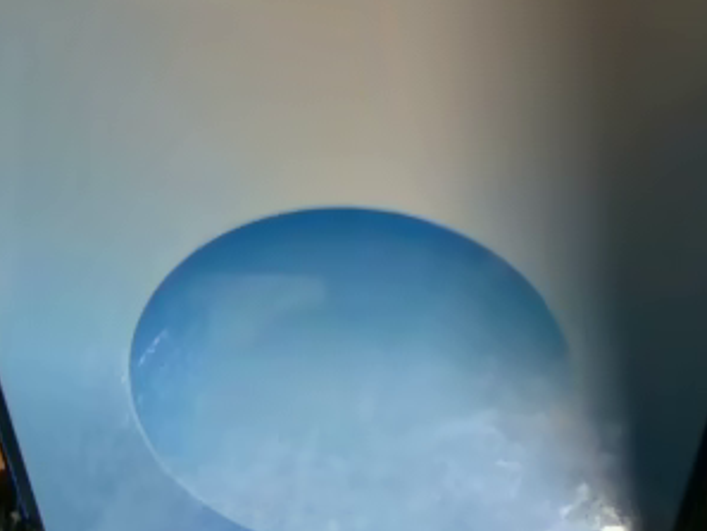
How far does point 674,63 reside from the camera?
0.202ft

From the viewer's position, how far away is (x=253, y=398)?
8.0 cm

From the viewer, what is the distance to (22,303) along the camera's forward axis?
0.248 ft

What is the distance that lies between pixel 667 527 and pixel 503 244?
1.53 inches

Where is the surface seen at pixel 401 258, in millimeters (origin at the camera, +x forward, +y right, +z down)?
(72, 4, -1)

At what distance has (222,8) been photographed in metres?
0.062

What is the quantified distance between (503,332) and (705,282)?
19 mm

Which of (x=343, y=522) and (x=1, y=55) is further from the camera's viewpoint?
(x=343, y=522)

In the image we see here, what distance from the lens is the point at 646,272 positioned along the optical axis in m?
0.071

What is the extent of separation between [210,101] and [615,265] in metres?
0.039

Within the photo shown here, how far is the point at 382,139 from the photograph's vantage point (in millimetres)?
67

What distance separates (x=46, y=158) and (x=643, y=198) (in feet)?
0.174

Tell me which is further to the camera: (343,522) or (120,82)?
(343,522)

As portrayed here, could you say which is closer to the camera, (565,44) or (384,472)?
(565,44)

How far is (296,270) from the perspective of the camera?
0.240ft

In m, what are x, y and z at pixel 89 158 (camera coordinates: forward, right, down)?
(0.069, -0.024, -0.010)

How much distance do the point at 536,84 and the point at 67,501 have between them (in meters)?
0.066

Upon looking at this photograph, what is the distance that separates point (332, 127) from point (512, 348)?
0.028 meters

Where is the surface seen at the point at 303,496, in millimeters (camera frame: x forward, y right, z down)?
(86, -5, 25)

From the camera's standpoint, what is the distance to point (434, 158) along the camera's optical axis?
67 millimetres

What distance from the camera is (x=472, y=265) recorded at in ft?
0.236
